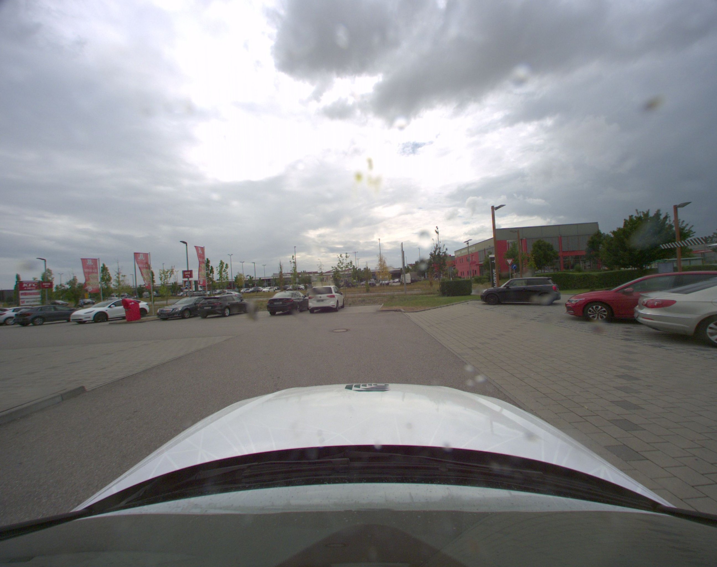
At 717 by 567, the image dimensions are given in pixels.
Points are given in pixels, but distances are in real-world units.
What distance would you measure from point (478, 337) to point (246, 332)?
25.3ft

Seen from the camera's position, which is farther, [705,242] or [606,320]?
[705,242]

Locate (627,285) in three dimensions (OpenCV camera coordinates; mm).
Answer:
(7772, 108, 7892)

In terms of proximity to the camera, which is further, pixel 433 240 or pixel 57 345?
pixel 433 240

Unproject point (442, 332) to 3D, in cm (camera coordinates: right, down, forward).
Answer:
(234, 148, 797)

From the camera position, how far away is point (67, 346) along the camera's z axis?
907cm

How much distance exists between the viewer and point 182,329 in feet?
39.9

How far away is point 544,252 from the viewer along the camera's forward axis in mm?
51661

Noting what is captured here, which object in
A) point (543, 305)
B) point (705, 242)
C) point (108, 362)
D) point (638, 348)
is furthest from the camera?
point (705, 242)

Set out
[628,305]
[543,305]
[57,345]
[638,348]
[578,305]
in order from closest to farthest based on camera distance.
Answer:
[638,348], [628,305], [578,305], [57,345], [543,305]

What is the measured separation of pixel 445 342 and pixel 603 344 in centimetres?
324

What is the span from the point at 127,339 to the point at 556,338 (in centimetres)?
1351

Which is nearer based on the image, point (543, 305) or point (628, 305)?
point (628, 305)

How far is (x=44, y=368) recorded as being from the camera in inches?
227

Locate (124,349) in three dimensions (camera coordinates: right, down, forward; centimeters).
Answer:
(-684, 190, 766)

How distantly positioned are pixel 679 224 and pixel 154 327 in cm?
3376

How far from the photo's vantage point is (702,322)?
5201 millimetres

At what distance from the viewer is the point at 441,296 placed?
76.8 feet

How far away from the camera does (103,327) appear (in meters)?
15.5

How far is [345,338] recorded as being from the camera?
7.59 metres

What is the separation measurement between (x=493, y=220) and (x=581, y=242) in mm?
59624

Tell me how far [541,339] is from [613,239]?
91.2 feet

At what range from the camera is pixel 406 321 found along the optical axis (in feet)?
34.9
